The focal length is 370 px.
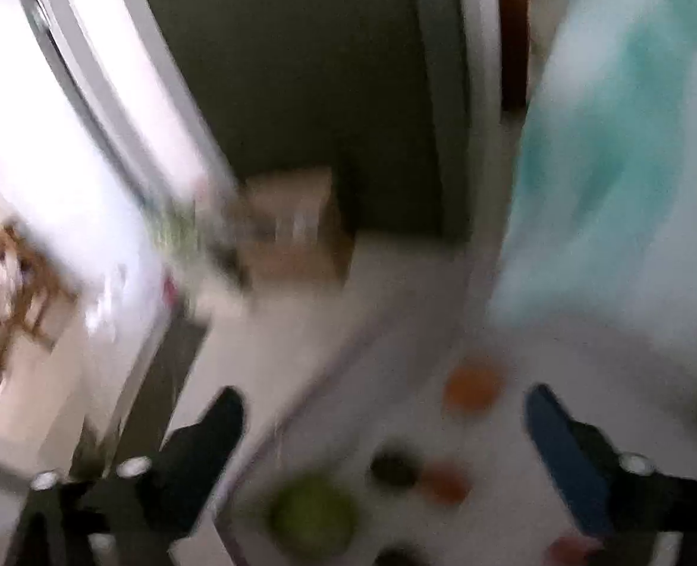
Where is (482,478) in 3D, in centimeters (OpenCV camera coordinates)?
(10.0, 15.3, 24.1)

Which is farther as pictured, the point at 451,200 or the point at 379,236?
the point at 379,236

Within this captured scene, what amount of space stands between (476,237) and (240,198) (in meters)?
0.649

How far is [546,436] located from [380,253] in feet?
2.983

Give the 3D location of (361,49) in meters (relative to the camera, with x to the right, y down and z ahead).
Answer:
(0.014, -0.436, 0.582)

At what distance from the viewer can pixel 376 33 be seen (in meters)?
0.546

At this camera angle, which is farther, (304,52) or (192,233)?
(192,233)

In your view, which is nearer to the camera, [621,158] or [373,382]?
[621,158]

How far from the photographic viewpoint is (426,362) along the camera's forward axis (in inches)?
11.97

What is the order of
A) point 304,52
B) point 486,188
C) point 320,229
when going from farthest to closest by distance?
point 486,188
point 320,229
point 304,52

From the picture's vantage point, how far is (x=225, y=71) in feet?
2.272

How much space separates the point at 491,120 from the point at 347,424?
1.270 m

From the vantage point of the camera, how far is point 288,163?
2.921ft

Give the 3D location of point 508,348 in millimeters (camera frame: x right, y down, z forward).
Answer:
(127, 52, 269)

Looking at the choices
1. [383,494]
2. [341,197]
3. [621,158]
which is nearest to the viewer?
[621,158]

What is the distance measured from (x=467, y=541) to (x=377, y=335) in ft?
0.576

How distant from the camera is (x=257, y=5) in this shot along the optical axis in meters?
0.541

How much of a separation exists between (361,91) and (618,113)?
24.77 inches

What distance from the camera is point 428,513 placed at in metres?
0.236

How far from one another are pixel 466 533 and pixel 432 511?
33 millimetres

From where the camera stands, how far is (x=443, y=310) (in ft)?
0.913

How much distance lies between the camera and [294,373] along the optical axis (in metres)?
0.839

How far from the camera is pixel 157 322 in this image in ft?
3.612
